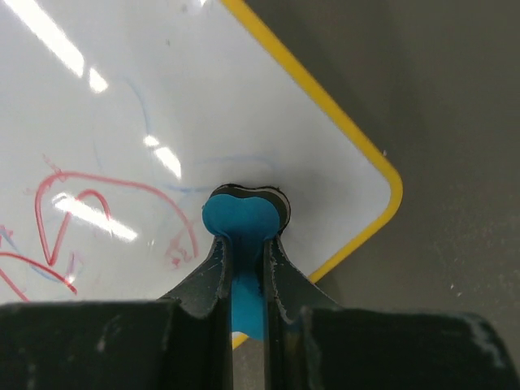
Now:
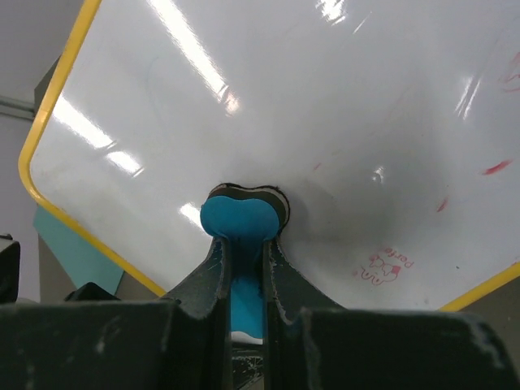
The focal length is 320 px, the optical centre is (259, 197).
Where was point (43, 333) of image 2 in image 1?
on the gripper
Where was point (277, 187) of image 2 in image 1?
moved
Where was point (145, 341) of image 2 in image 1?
on the gripper
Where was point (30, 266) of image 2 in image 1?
out of view
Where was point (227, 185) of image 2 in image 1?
moved
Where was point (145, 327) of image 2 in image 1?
on the gripper
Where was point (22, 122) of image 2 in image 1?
out of view
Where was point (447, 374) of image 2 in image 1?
on the gripper
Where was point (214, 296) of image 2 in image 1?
on the gripper
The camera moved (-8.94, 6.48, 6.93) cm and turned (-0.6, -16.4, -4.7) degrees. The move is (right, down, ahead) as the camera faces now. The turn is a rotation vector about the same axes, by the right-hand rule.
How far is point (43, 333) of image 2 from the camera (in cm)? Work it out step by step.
Same point in image 1: it moves with the camera, so can't triangulate
Depth: about 3.1 cm
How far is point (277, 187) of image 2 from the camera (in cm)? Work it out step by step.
Same point in image 1: it moved, so can't triangulate
Depth: about 13.9 cm
